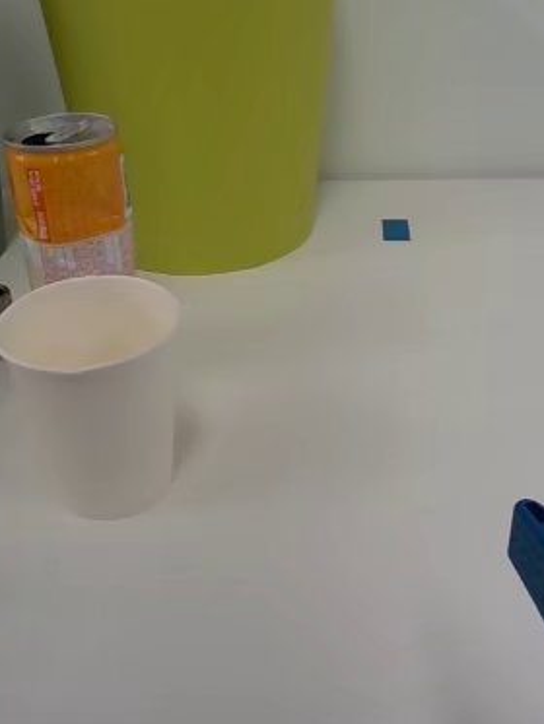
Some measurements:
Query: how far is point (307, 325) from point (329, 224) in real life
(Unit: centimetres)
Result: 14 cm
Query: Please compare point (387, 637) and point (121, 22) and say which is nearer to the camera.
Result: Point (387, 637)
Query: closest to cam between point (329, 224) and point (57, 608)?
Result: Point (57, 608)
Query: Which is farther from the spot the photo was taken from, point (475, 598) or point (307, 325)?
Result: Point (307, 325)
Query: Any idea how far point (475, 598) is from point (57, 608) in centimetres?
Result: 15 cm
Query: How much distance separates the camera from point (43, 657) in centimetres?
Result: 26 cm
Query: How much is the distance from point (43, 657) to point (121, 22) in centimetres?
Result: 32 cm
